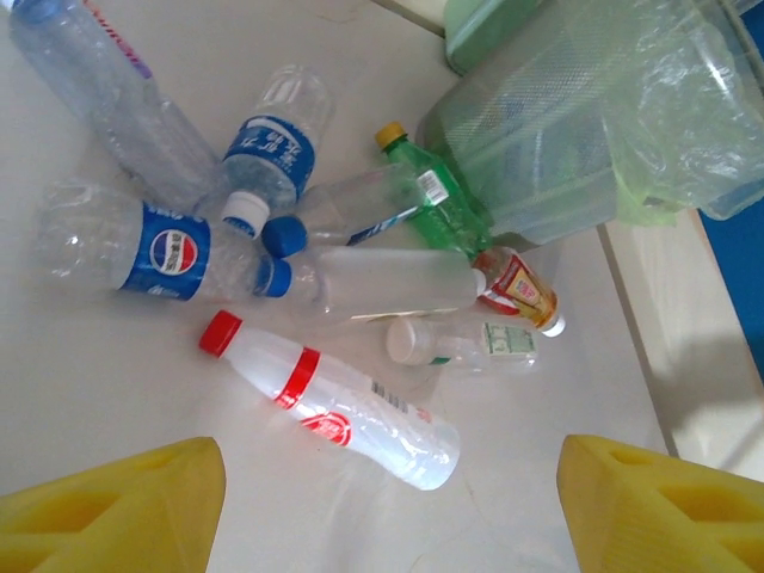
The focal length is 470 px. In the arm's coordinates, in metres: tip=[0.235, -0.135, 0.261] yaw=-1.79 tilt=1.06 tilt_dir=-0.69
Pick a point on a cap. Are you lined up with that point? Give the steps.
Cap: at (223, 327)
Going straight down, the gripper lands at: (126, 494)
Gap right in the image ≈ 0.033 m
Gap up in the image ≈ 0.101 m
Image right, in the arm's axes = (cos(yaw), sin(yaw)) = (cos(-1.79), sin(-1.79)) = (-0.217, -0.976)
Image up, in the arm's axes = (-sin(yaw), cos(yaw)) = (0.976, -0.217)
Move = gap right × image right + gap up × image up = 0.033 × (-0.217, -0.976) + 0.101 × (0.976, -0.217) = (0.091, -0.054) m
Goal = tip + move = (0.235, -0.135) + (0.091, -0.054) = (0.326, -0.189) m
Length of the move = √(0.091² + (-0.054)²) = 0.106 m
Lined up (within 0.02 m)? 0.106 ≥ 0.02, so no
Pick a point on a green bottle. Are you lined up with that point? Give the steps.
Green bottle: at (449, 226)
Going straight down, the gripper lands at: (126, 494)
Gap right in the image ≈ 0.232 m
Gap up in the image ≈ 0.245 m
Image right, in the arm's axes = (cos(yaw), sin(yaw)) = (cos(-1.79), sin(-1.79)) = (-0.217, -0.976)
Image up, in the arm's axes = (-sin(yaw), cos(yaw)) = (0.976, -0.217)
Move = gap right × image right + gap up × image up = 0.232 × (-0.217, -0.976) + 0.245 × (0.976, -0.217) = (0.189, -0.280) m
Goal = tip + move = (0.235, -0.135) + (0.189, -0.280) = (0.424, -0.415) m
Length of the move = √(0.189² + (-0.280)²) = 0.338 m
Lined up (within 0.02 m)? 0.338 ≥ 0.02, so no
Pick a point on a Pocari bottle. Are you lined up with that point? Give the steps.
Pocari bottle: at (269, 161)
Going straight down, the gripper lands at: (126, 494)
Gap right in the image ≈ 0.036 m
Gap up in the image ≈ 0.216 m
Image right, in the arm's axes = (cos(yaw), sin(yaw)) = (cos(-1.79), sin(-1.79)) = (-0.217, -0.976)
Image up, in the arm's axes = (-sin(yaw), cos(yaw)) = (0.976, -0.217)
Move = gap right × image right + gap up × image up = 0.036 × (-0.217, -0.976) + 0.216 × (0.976, -0.217) = (0.203, -0.082) m
Goal = tip + move = (0.235, -0.135) + (0.203, -0.082) = (0.438, -0.217) m
Length of the move = √(0.203² + (-0.082)²) = 0.219 m
Lined up (within 0.02 m)? 0.219 ≥ 0.02, so no
